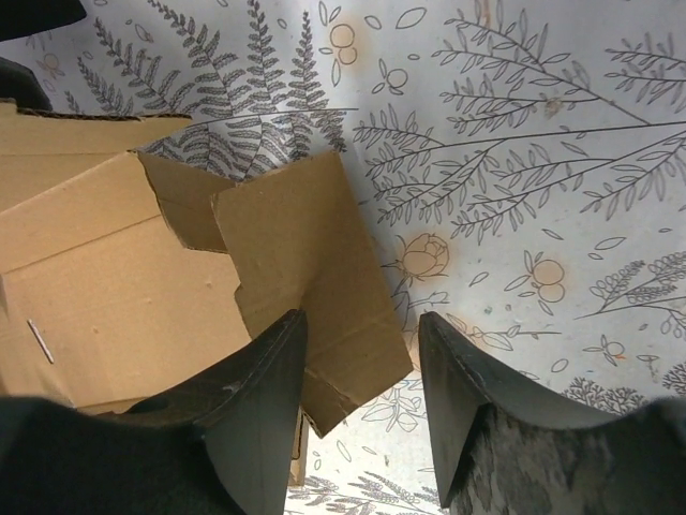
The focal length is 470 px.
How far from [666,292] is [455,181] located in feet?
0.261

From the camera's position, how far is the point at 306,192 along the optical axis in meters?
0.156

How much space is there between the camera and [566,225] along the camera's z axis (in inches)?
6.06

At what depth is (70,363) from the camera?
0.901 ft

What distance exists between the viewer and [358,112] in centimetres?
16.8

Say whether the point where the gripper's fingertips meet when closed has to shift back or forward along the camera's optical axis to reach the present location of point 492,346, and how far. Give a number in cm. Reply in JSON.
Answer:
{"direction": "forward", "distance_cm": 2.9}

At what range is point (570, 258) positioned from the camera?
157 millimetres

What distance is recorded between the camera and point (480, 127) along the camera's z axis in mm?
154

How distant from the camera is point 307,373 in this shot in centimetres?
15.4

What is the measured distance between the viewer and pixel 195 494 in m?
0.059

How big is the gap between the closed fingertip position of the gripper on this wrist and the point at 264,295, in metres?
0.032

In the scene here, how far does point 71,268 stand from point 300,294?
0.526ft

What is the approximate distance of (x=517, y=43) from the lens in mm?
142

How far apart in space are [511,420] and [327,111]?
13.8cm

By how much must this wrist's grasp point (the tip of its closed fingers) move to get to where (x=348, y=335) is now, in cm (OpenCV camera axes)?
(-0.4, 0.7, 1.0)

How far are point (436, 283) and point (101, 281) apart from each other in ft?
0.572

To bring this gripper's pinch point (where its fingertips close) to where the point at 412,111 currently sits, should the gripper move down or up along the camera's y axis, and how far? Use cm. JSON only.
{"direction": "up", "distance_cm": 7.1}

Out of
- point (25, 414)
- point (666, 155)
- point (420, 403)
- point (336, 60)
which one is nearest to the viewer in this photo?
point (25, 414)

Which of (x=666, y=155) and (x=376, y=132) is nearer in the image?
(x=666, y=155)

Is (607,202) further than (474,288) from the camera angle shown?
No

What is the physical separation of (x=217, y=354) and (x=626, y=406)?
0.593 feet

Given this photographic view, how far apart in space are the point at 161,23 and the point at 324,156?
0.091 m

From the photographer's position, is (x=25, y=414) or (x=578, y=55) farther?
(x=578, y=55)

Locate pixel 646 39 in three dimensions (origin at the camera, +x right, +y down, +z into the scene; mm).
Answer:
(88, -63, 129)

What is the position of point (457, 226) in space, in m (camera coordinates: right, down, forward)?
(0.042, -0.011, 0.168)

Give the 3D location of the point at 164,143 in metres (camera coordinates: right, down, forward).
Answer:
(-0.077, -0.049, 0.205)

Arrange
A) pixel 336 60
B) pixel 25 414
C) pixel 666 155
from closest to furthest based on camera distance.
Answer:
pixel 25 414, pixel 666 155, pixel 336 60
